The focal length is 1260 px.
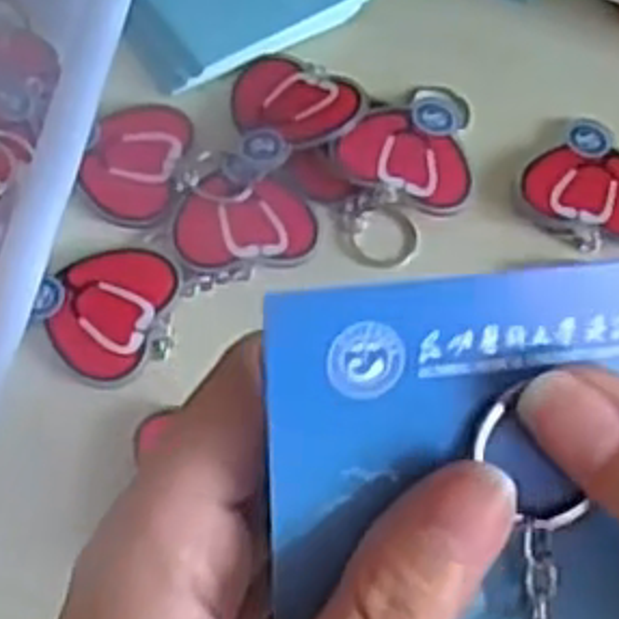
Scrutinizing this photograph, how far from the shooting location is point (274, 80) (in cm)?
47.7

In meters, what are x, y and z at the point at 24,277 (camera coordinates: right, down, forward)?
(-0.079, -0.009, 0.346)

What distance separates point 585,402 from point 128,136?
0.975 ft

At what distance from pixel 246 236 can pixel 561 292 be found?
0.252 metres

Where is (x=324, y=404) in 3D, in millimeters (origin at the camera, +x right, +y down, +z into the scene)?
(2, 15, 196)

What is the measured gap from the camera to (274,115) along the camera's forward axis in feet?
1.540

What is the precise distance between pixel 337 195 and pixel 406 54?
0.074m

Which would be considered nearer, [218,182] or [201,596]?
[201,596]

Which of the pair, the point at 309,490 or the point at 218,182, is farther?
the point at 218,182

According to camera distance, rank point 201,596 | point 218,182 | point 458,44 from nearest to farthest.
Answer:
point 201,596, point 218,182, point 458,44

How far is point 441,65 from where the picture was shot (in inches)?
19.48

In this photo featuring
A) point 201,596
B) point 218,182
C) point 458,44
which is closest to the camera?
point 201,596

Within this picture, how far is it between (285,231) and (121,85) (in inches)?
3.38

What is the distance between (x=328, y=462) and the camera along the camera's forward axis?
0.199 m

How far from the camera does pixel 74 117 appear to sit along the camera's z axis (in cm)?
37.2

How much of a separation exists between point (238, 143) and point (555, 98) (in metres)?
0.128

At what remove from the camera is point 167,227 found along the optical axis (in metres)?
0.444

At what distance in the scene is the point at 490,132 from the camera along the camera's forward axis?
0.479 m

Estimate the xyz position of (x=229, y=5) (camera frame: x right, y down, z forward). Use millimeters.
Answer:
(-31, -118, 482)

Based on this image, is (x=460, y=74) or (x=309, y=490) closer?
(x=309, y=490)

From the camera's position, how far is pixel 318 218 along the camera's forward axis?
1.486ft

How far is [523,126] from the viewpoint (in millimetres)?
483
